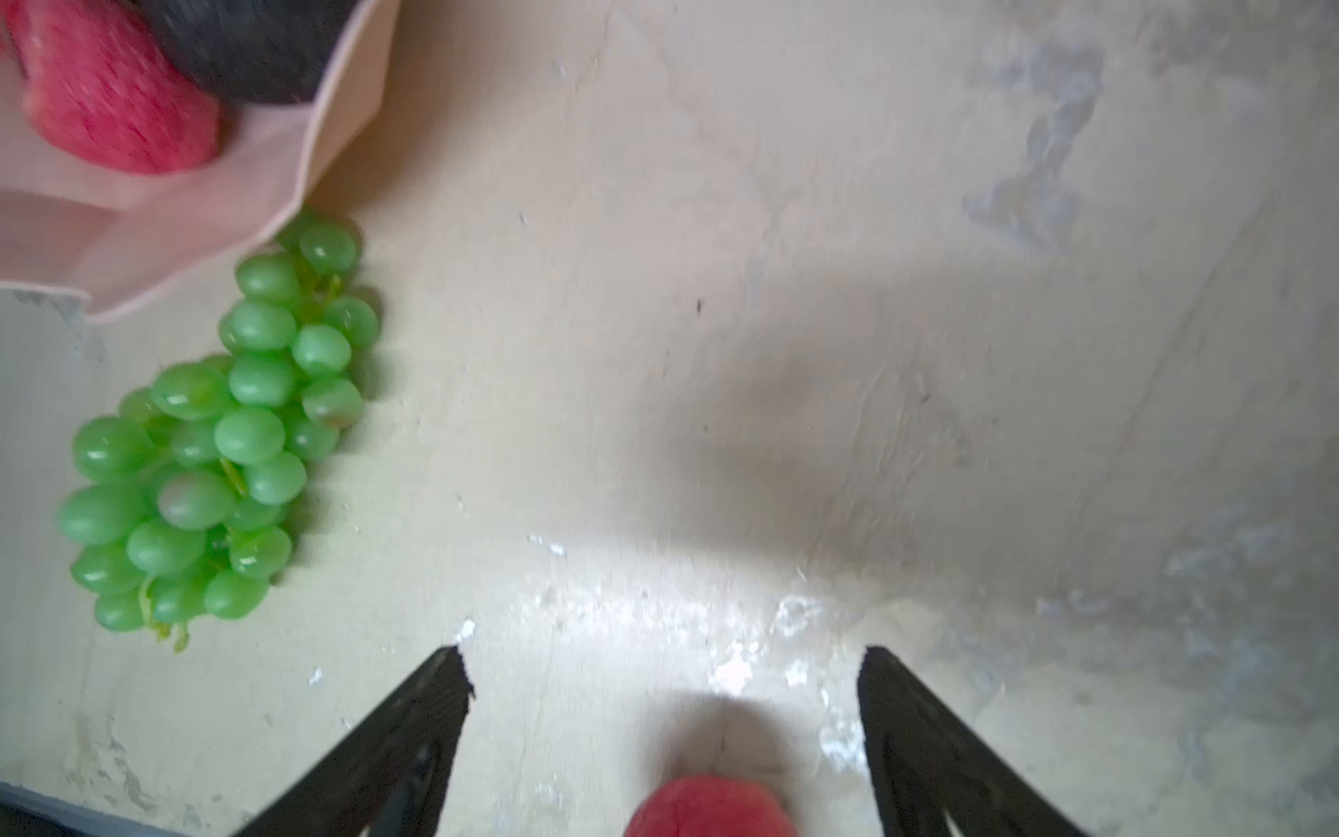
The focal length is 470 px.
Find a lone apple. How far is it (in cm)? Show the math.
Pixel: (706, 807)
Endpoints: (641, 805), (780, 805)
Span in pixels = 780 − 641 = 139 px
True span ≈ 4.3 cm
Distance from the camera = focal length × true span / span in pixels = 470 × 4.3 / 139 = 14.5 cm
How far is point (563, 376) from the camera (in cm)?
17.9
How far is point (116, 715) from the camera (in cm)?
23.8
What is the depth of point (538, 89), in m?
0.18
